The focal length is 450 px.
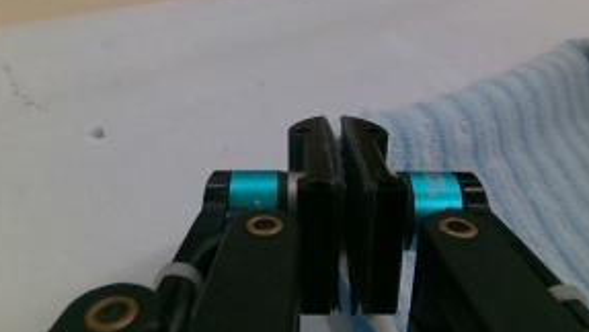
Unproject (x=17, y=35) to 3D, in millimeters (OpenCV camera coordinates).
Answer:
(-142, -67, 221)

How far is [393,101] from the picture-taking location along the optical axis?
0.801 ft

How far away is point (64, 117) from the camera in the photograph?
19.2cm

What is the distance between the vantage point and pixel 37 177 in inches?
6.71

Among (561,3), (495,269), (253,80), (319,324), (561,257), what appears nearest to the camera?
(495,269)

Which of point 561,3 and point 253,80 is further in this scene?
point 561,3

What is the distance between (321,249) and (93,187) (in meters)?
0.122

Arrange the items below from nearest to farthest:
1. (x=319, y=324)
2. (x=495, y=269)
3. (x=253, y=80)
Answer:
(x=495, y=269)
(x=319, y=324)
(x=253, y=80)

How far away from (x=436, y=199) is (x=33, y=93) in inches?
7.45

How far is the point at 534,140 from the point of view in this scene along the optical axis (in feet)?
0.739

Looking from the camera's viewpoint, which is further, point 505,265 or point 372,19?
point 372,19

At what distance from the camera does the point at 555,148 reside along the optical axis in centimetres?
22.7

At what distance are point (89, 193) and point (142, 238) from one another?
0.096 ft

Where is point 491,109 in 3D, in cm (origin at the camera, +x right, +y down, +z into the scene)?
(9.4, -2.7, 21.3)

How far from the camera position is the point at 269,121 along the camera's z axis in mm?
215

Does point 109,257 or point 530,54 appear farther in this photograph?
point 530,54

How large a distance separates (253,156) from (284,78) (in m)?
0.061

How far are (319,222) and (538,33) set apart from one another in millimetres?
334

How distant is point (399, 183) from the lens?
0.266 ft

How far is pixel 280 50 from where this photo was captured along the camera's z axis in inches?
10.09

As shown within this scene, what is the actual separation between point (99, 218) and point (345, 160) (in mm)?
108

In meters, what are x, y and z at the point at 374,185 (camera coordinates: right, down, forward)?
(0.014, 0.003, 0.080)

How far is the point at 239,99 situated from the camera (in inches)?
8.73
